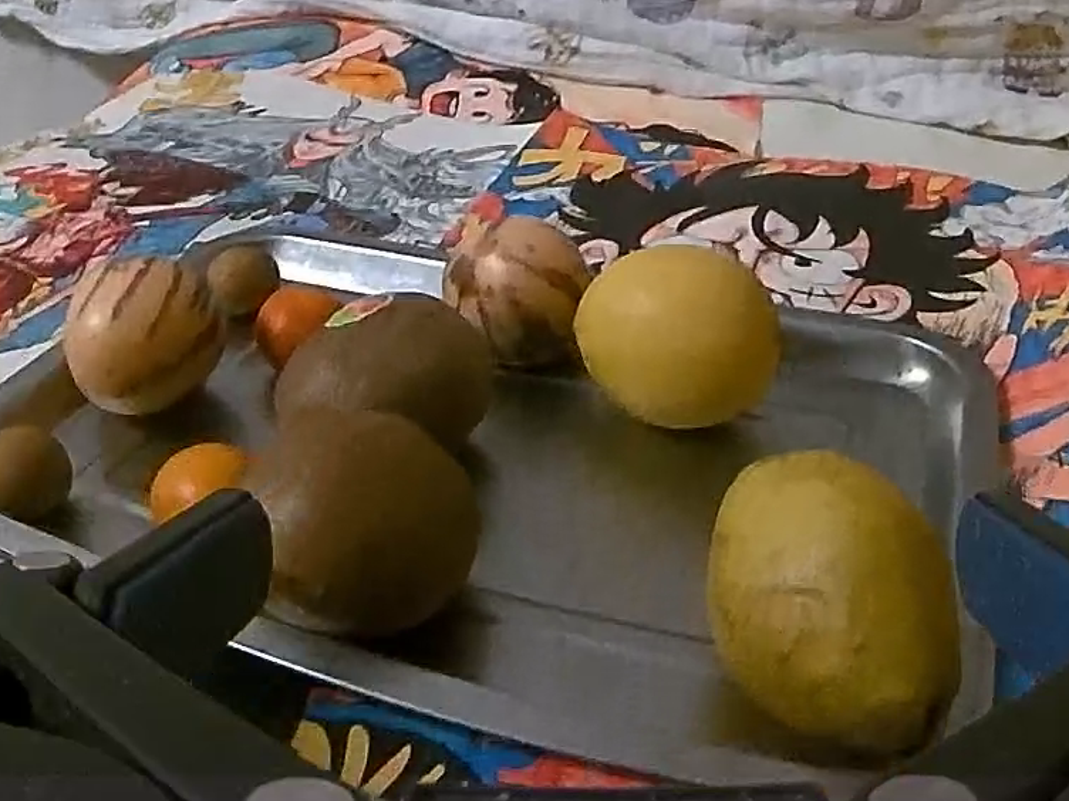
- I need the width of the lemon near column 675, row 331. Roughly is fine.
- That'd be about 6cm.
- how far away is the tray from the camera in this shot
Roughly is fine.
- 25cm or so.
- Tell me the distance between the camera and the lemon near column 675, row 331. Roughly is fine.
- 31cm, roughly.
